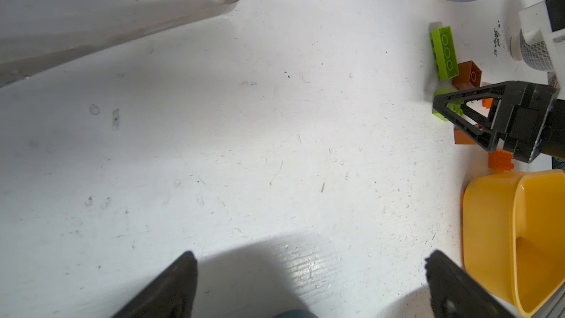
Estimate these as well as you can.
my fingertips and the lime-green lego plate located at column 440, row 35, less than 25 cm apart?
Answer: No.
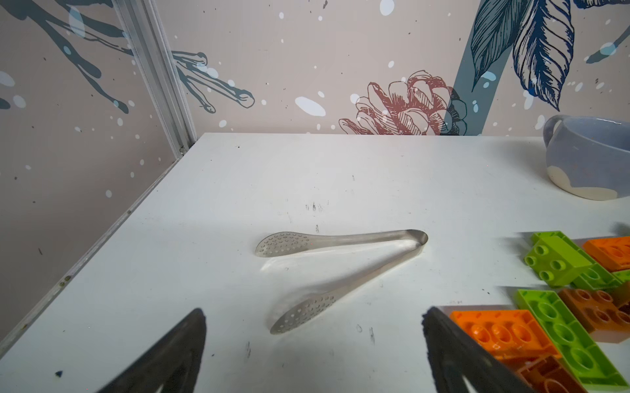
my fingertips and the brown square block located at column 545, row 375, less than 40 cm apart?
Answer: Yes.
